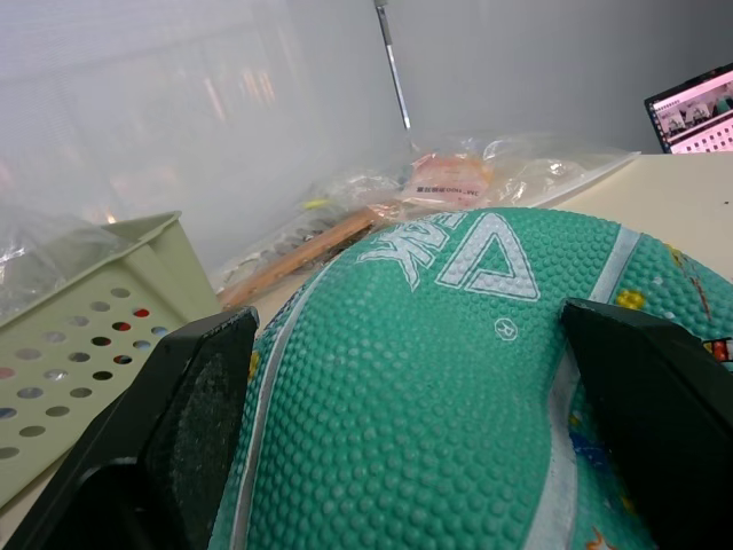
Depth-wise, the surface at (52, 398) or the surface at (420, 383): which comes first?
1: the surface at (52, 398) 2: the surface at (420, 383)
2
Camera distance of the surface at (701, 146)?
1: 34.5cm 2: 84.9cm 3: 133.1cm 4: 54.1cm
2
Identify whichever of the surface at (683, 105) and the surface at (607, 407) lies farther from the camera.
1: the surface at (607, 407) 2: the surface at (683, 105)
2
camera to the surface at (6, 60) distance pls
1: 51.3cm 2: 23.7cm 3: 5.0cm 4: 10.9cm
1
